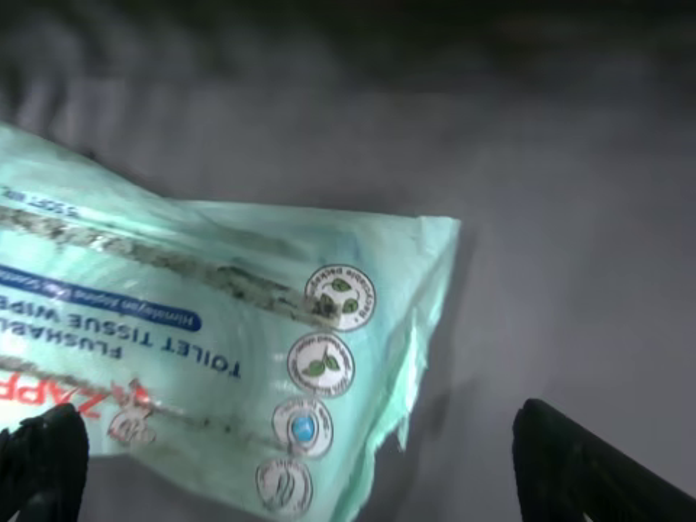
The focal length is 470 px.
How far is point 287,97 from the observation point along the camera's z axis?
0.118 meters

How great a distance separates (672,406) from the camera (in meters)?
0.127

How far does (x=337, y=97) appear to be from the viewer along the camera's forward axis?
11.8 cm

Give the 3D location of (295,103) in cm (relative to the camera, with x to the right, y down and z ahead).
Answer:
(-1.4, -4.0, 11.8)

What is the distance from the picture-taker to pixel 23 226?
97mm

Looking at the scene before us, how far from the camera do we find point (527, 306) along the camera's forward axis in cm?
12.4

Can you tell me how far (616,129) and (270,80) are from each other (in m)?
0.086

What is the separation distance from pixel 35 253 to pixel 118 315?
0.075 feet

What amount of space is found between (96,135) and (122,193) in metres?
0.029

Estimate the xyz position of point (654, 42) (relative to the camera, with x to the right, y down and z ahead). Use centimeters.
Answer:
(7.2, -5.2, 11.6)

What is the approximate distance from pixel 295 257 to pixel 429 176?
44 millimetres

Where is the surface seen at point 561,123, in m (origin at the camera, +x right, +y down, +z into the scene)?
(0.052, -0.034, 0.119)

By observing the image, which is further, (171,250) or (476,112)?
(476,112)

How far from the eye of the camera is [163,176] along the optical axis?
0.120m

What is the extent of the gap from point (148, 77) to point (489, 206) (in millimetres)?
93

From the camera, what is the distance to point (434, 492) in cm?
13.0

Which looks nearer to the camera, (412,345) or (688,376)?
(412,345)

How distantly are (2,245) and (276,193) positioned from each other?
64 millimetres

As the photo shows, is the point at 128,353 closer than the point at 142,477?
Yes

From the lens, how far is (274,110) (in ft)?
0.389

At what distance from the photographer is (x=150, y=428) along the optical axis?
0.104m
